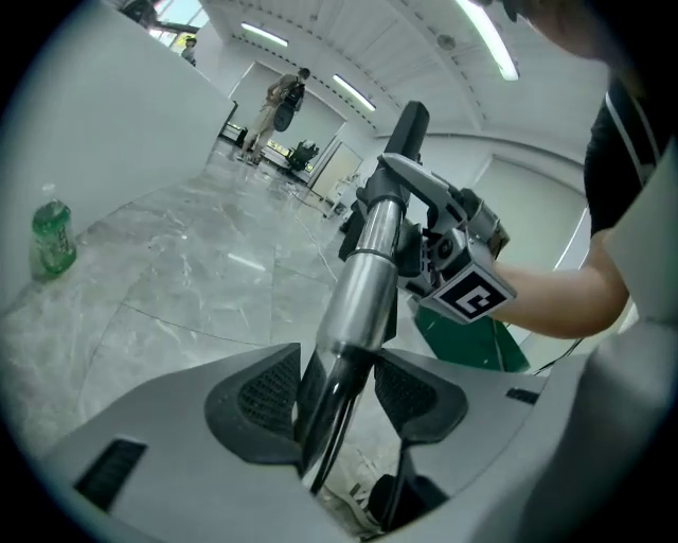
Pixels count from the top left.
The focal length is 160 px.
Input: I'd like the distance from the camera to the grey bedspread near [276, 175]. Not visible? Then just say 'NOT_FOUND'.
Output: NOT_FOUND
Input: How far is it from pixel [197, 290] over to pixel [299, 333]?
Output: 13.5 in
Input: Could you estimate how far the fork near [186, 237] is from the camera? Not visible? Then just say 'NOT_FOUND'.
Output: NOT_FOUND
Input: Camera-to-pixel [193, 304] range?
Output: 13.1 in
